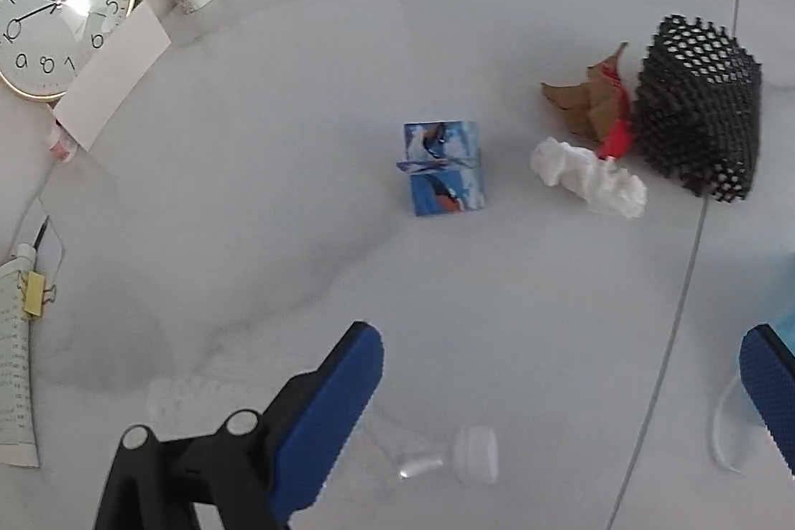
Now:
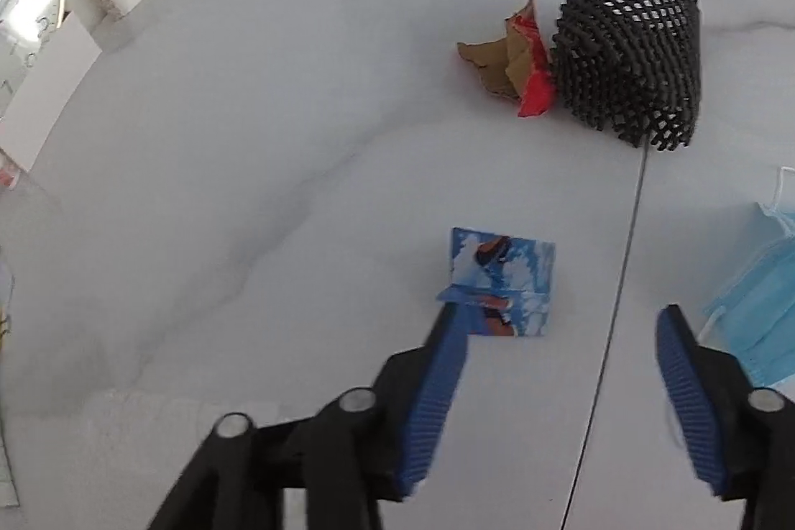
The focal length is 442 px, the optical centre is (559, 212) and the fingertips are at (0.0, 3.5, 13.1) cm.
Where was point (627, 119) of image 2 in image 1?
[691, 169]
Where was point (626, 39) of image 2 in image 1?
[701, 100]
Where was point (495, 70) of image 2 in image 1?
[577, 113]
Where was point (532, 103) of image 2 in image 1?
[614, 149]
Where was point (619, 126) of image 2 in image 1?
[684, 175]
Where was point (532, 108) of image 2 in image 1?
[613, 153]
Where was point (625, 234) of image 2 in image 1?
[683, 276]
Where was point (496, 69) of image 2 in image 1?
[577, 112]
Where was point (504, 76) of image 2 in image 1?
[586, 119]
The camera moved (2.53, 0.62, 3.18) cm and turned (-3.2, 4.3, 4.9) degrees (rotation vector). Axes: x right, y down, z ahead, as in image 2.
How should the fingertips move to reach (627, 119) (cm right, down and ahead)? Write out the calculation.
Match in image 1: (691, 169)
Lens distortion: too large to triangulate
Depth by eye ~ 26.9 cm
Right of the camera ~ 4.2 cm
Down from the camera ~ -5.8 cm
Offset = (right, down, depth) - fingertips = (4.2, -5.8, 26.9) - (0.0, 3.5, 13.1) = (4.2, -9.3, 13.8) cm
Is that point where the fingertips would close? no
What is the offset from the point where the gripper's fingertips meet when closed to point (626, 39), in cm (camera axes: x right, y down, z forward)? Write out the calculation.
Match in image 1: (701, 100)
Lens distortion: too large to triangulate
Depth by eye ~ 24.3 cm
Right of the camera ~ 3.9 cm
Down from the camera ~ -10.1 cm
Offset = (right, down, depth) - fingertips = (3.9, -10.1, 24.3) - (0.0, 3.5, 13.1) = (3.9, -13.6, 11.2) cm
Is that point where the fingertips would close? no
